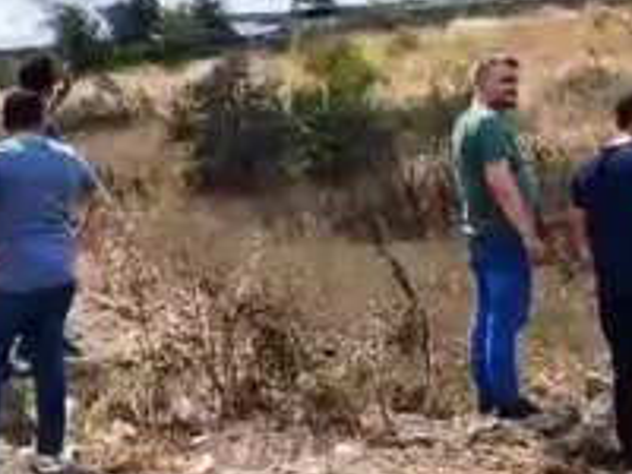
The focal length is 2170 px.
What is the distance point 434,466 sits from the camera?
26.9ft

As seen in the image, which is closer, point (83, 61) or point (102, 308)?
point (102, 308)

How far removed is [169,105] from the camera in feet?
82.6

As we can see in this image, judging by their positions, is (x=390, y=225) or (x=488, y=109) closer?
(x=488, y=109)

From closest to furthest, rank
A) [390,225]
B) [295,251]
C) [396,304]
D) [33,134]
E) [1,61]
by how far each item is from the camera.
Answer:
[33,134] < [396,304] < [295,251] < [390,225] < [1,61]

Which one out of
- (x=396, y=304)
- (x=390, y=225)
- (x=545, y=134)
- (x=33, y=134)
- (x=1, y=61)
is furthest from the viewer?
(x=1, y=61)

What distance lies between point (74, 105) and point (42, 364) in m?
20.4

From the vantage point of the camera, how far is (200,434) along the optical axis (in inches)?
350

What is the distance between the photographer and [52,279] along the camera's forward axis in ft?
26.5

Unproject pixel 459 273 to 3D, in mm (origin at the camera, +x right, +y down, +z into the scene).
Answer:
(876, 221, 13280)

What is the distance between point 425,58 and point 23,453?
30.6 meters

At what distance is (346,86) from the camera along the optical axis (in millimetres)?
24064

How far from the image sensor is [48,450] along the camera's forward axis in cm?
829

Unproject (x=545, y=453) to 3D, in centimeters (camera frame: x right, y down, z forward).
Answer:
(87, 83, 833)

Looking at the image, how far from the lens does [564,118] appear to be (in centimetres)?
2477

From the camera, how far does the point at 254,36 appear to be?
45142 millimetres

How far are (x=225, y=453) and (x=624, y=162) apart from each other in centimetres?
194

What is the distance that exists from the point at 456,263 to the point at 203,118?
29.8ft

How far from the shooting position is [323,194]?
19.6 m

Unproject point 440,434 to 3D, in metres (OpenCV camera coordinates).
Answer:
(0.49, 0.78, 8.64)

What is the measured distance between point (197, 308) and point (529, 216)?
2.13 meters

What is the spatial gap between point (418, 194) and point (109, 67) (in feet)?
71.4

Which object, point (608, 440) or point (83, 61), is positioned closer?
point (608, 440)
